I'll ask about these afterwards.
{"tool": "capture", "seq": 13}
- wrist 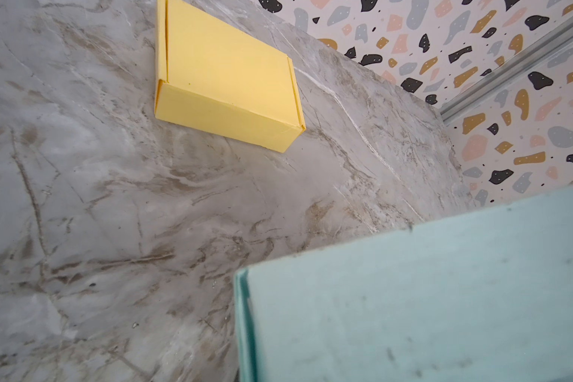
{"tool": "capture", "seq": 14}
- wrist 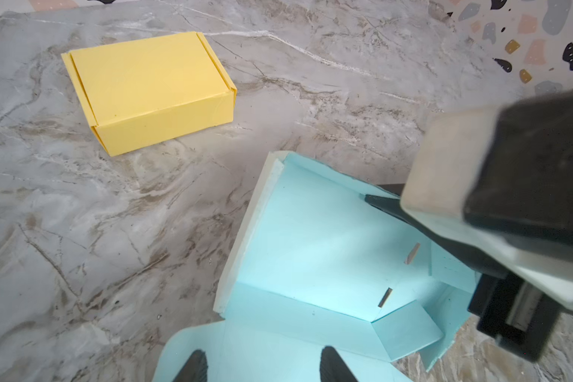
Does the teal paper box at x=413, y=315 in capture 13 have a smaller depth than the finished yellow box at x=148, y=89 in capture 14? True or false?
true
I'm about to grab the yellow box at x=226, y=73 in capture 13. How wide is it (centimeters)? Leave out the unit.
15.4
